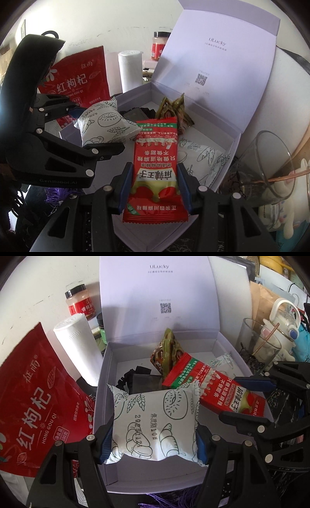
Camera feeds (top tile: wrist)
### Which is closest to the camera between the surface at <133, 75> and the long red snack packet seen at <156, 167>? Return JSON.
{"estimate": "long red snack packet seen at <156, 167>"}

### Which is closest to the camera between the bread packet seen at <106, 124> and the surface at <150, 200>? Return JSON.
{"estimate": "surface at <150, 200>"}

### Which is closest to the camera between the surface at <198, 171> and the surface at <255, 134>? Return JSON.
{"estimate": "surface at <198, 171>"}

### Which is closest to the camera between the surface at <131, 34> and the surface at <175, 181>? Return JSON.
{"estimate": "surface at <175, 181>"}

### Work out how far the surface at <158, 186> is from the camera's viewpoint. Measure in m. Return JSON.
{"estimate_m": 0.107}

